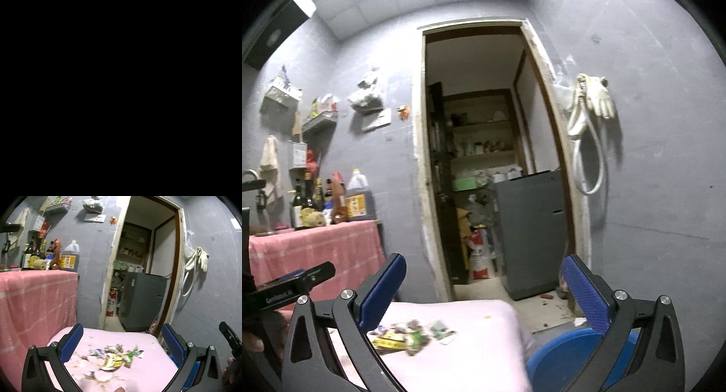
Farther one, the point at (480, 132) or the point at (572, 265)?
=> the point at (480, 132)
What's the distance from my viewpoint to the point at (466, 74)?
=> about 1.64m
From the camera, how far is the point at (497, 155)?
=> about 2.07m
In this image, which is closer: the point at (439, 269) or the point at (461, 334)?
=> the point at (461, 334)
